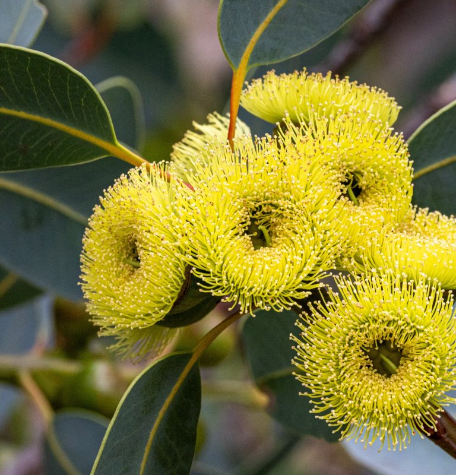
The distance from the camera to the out-of-focus leaf located at <280, 371> is 34.7 cm.
The surface at <454, 234> is at a depth of 27.0 cm.
The range from the camera to the surface at <15, 252> is 35.9 cm.
Along the camera's viewing axis, the yellow eucalyptus flower located at <132, 255> is 26.8 cm out.
The surface at <295, 234> lies at roughly 25.7 cm from the camera.
